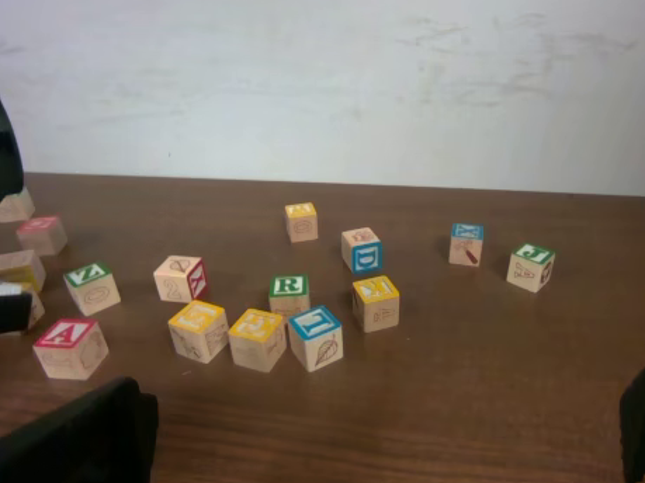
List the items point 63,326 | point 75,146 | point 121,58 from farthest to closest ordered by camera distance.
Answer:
1. point 75,146
2. point 121,58
3. point 63,326

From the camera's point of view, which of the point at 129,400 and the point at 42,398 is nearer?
the point at 129,400

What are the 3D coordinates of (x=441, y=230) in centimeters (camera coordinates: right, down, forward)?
(14.0, -1.2, 52.0)

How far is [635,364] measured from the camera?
0.325 meters

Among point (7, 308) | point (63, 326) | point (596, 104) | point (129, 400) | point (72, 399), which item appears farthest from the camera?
point (596, 104)

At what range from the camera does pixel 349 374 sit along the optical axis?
1.094 feet

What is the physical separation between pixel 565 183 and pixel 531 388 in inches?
15.26

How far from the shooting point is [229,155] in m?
0.665

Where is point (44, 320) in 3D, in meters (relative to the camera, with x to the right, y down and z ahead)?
(-0.234, 0.067, 0.409)

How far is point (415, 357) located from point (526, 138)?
37.8 cm

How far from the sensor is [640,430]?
0.268ft

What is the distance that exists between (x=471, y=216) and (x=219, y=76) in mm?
373

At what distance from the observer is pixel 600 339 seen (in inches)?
13.76

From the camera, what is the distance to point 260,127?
636mm

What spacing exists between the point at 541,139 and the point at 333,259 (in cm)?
33.0

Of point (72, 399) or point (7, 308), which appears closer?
point (7, 308)

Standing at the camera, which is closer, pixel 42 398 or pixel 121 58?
pixel 42 398

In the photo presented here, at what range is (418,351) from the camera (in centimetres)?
35.0

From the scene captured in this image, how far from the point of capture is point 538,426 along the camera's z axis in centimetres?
28.4

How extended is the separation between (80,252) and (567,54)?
600 millimetres

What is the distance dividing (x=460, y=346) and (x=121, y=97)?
1.836 ft

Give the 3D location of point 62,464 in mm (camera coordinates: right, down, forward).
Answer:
(-38, 33, 71)

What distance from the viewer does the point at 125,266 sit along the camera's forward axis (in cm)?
48.2
